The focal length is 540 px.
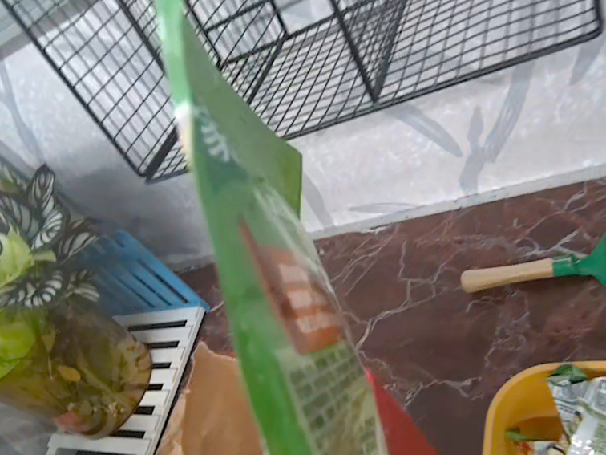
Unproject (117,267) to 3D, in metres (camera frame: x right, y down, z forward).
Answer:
(-0.248, 0.056, 0.743)

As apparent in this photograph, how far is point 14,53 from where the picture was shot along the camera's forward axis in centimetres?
69.0

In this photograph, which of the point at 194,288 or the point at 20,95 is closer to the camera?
the point at 20,95

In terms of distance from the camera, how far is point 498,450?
15.81 inches

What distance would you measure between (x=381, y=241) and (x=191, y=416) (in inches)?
16.33

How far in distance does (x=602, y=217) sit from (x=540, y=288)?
94mm

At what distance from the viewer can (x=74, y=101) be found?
726 millimetres

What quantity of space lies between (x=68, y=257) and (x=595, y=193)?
0.552 meters

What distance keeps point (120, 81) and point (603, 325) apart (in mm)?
584

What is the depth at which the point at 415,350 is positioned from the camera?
1.834 ft

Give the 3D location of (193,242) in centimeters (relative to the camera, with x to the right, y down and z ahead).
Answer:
(-17.2, 3.0, 88.2)

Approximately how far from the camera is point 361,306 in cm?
63.5

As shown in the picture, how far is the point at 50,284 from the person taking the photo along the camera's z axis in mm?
541

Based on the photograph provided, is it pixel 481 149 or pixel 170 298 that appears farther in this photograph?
pixel 170 298

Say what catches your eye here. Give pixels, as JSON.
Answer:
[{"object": "green packet", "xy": [295, 370]}]

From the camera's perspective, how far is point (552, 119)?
1.909 feet

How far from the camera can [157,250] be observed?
91.9 centimetres

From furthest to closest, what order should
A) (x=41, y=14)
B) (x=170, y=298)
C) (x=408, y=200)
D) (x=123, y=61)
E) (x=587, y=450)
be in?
(x=170, y=298) → (x=408, y=200) → (x=123, y=61) → (x=41, y=14) → (x=587, y=450)
